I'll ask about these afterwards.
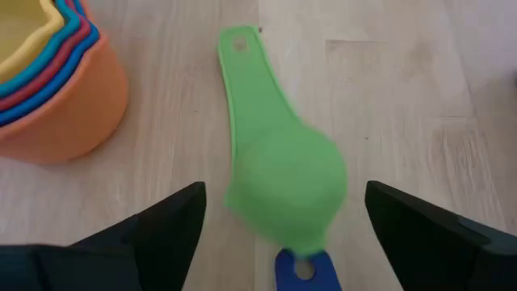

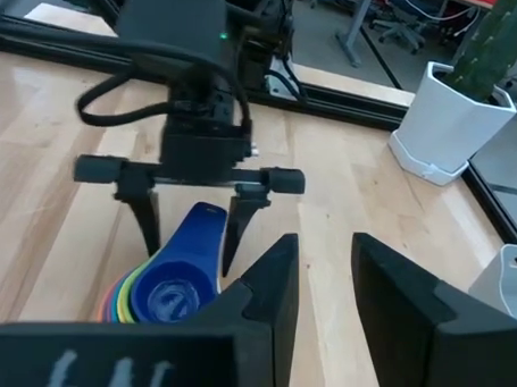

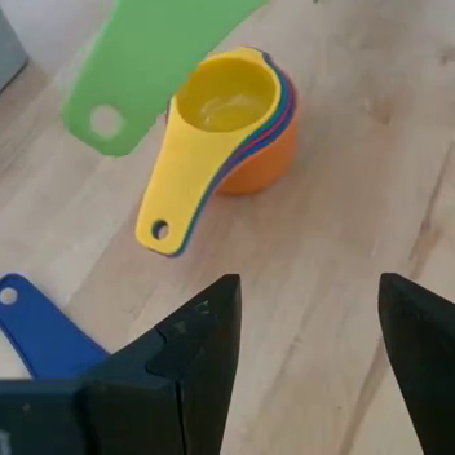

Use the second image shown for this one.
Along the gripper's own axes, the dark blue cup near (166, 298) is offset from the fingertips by 4 inches to the left, 4 inches down and 4 inches forward.
